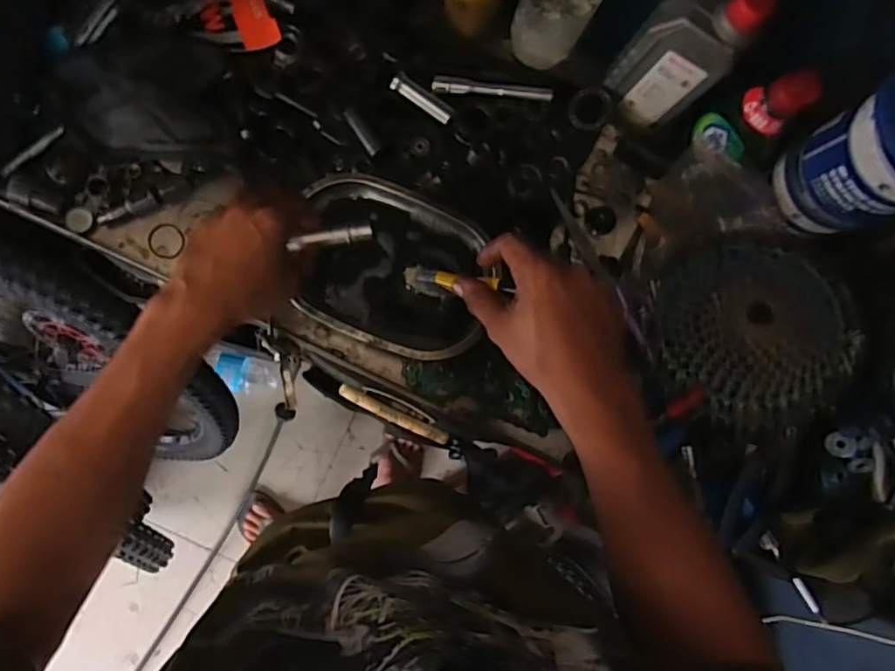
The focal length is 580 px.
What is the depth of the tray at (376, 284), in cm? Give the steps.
Edge pixels: (310, 269), (479, 269)
Real span ≈ 16.8 cm
Span in the image = 479 - 310 = 169 px
Distance from the camera = focal length * real span / span in the image = 580 * 16.8 / 169 = 57.7 cm
